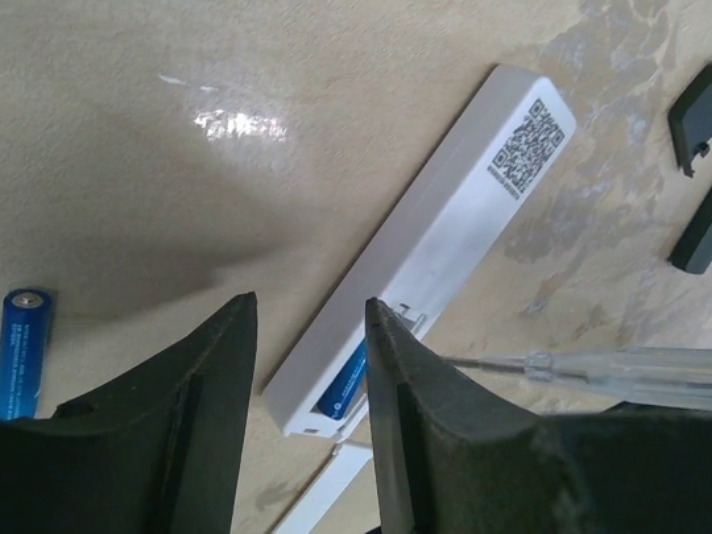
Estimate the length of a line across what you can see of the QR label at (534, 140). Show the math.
Physical size ~ 2.8 cm
Edge pixels: (503, 184), (551, 117)
Size in pixels = sqrt((551 - 503)**2 + (184 - 117)**2) = 82 px
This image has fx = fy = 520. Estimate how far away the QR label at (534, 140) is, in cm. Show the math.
Depth = focal length * physical size / size in pixels = 520 * 2.8 / 82 = 17.8 cm
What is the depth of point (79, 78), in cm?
11.3
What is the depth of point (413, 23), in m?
0.152
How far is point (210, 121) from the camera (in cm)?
13.3
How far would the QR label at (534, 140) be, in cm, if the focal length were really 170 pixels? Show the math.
Depth = focal length * physical size / size in pixels = 170 * 2.8 / 82 = 5.8 cm
